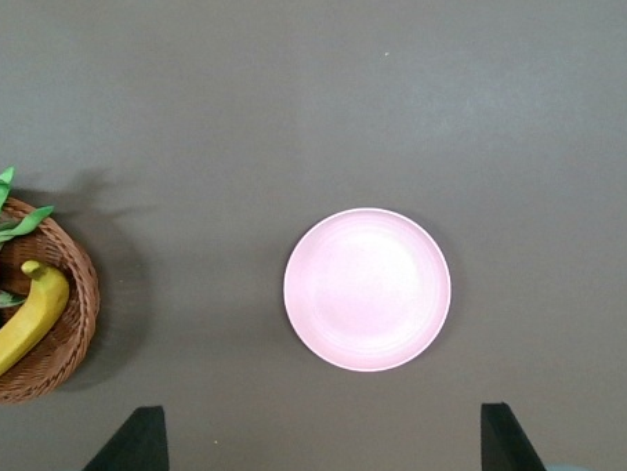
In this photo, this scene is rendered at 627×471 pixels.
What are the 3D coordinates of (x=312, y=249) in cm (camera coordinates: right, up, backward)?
(0.0, -1.6, -64.0)

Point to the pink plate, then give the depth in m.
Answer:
(365, 290), 0.642 m

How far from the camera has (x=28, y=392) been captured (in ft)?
2.12

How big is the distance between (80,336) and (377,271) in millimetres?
345

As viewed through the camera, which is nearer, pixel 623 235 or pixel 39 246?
pixel 623 235

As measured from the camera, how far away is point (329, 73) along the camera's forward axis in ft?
2.04

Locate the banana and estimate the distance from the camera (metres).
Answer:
(7, 334), 0.640 metres

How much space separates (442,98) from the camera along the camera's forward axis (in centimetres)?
61.2

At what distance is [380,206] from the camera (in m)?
0.64

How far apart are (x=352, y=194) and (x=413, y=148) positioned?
3.54 inches

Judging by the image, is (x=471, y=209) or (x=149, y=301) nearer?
(x=471, y=209)

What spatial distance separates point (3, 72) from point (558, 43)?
661 mm

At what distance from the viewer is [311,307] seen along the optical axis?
650mm

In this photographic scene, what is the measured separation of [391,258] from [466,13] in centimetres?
29.9

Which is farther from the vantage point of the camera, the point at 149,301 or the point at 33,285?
the point at 149,301

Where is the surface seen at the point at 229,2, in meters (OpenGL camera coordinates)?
(-0.097, 0.273, -0.625)

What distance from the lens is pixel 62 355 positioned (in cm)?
65.7

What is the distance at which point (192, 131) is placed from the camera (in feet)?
2.13

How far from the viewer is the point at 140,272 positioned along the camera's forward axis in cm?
68.0
